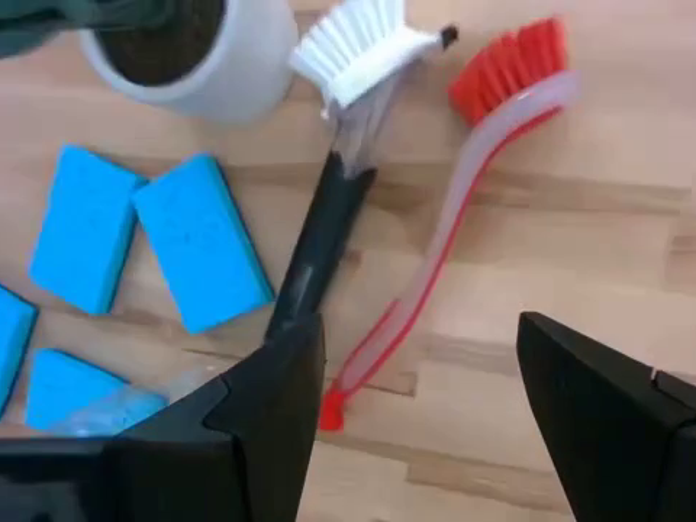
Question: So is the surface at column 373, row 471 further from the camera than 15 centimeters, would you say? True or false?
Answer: True

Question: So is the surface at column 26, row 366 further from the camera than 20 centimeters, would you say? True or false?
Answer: True

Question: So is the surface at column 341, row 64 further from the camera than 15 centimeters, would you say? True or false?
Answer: True

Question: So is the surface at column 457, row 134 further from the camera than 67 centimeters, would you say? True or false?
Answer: False

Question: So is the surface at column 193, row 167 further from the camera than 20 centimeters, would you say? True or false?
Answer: True

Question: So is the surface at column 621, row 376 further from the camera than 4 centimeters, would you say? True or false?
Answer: True

